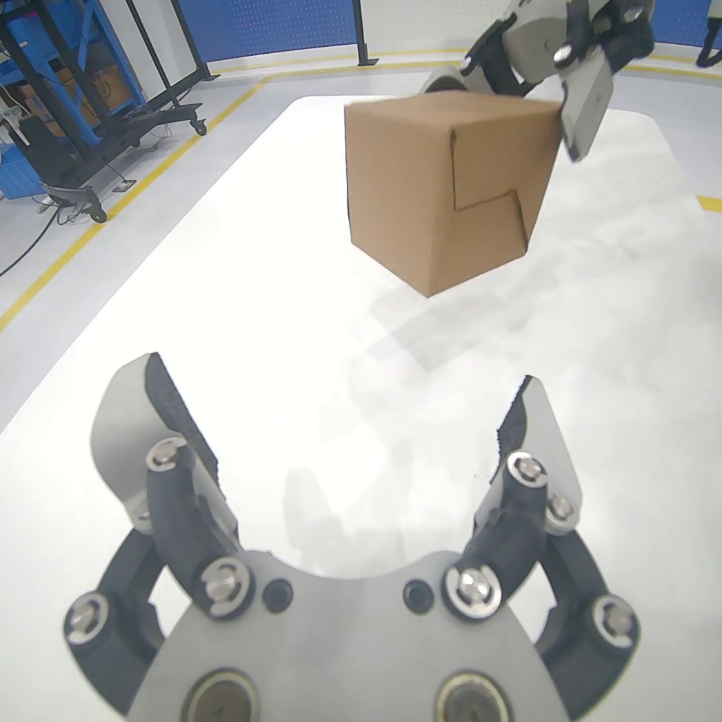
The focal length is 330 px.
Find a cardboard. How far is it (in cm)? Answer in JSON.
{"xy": [447, 176], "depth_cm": 14.1}
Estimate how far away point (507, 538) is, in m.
0.07
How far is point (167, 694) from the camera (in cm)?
4.6
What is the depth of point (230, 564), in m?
0.06
